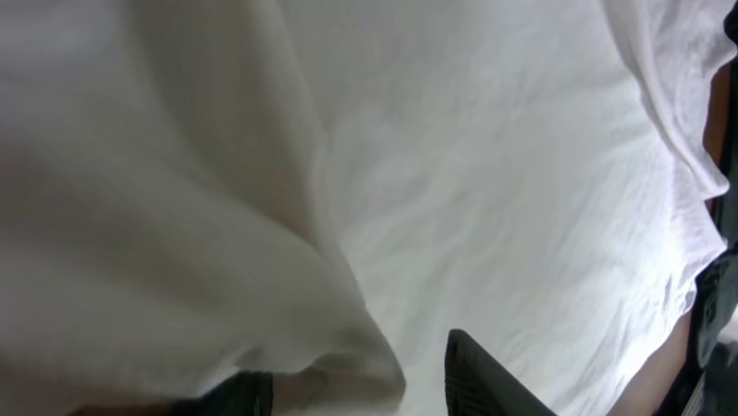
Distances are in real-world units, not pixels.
- Determine the distance from point x=232, y=192 to point x=249, y=383.
- Roughly 5.1 cm.
- Determine the distance from point x=214, y=345 to point x=310, y=366.
- Roughly 3.4 cm.
- Determine the distance from point x=3, y=327 to point x=541, y=285.
- Roughly 23.4 cm.
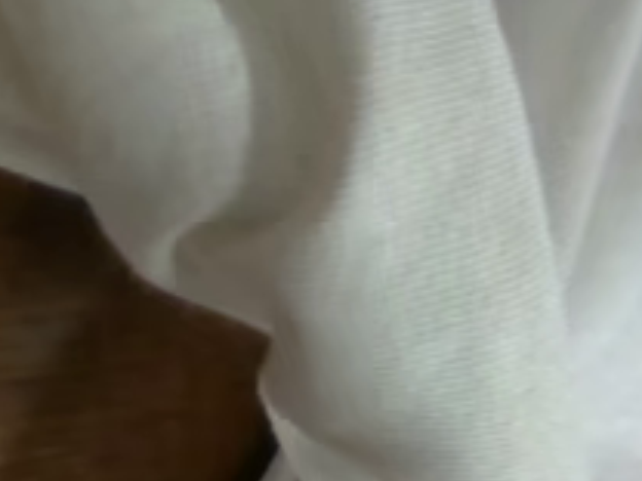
- Determine the distance from point x=199, y=322 to point x=282, y=115.
- Roughly 2.9 cm.
- Determine the distance from point x=489, y=134 to point x=152, y=69.
- Roughly 3.5 cm.
- Determine the distance from point x=625, y=430 to point x=20, y=140.
- Roughly 9.6 cm.
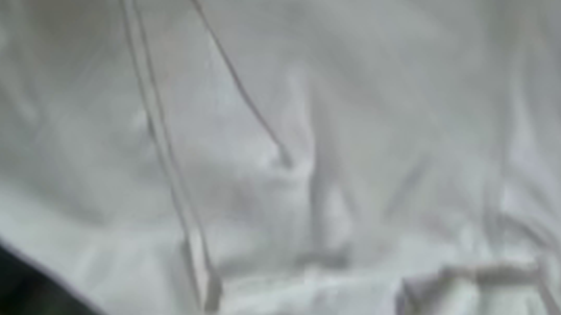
- Determine the distance from point x=140, y=293 to point x=205, y=69.
- Roughly 6.1 cm.
- Determine the distance from point x=90, y=243 to point x=92, y=299.
- Roughly 2.0 cm.
- Determine the distance from point x=514, y=222 to point x=147, y=313.
- Roughly 11.1 cm.
